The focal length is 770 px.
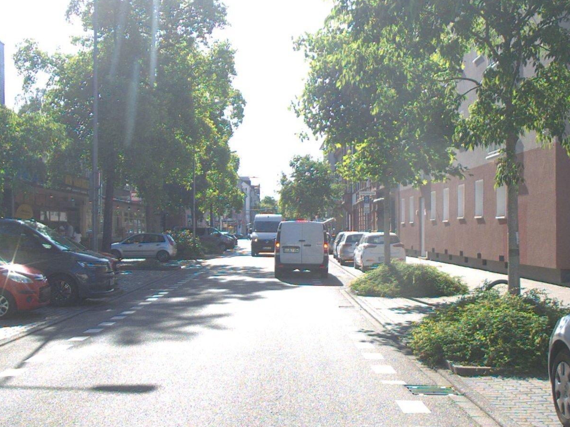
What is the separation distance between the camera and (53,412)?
22.4 feet

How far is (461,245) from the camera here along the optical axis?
1237 inches

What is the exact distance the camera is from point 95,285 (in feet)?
57.2

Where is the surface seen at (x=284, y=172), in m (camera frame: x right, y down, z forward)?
(-0.09, -3.50, 69.18)

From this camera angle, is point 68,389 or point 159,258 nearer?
point 68,389

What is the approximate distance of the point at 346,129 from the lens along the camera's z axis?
716 inches

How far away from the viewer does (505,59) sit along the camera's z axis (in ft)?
28.6

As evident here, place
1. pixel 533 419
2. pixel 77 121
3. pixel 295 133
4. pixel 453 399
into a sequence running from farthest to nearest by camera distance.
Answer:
1. pixel 77 121
2. pixel 295 133
3. pixel 453 399
4. pixel 533 419

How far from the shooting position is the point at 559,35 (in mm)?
9012

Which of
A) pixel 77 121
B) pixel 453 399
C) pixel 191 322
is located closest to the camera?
pixel 453 399

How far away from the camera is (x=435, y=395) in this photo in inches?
291

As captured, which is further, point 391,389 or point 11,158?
point 11,158

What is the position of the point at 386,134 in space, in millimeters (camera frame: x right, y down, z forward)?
(2374, -1764, 17938)

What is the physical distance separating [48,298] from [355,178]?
27.3ft

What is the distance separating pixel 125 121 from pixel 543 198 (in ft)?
53.0

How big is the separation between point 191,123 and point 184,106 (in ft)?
7.03

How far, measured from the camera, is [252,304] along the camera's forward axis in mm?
16949

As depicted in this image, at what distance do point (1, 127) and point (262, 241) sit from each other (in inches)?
1115

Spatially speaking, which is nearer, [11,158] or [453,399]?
[453,399]

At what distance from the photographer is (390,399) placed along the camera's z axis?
23.6ft

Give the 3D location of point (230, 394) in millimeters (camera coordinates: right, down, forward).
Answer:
(-520, 1657, 7362)

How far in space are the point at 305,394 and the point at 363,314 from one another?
26.4ft

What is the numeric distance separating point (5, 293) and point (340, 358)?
25.6ft
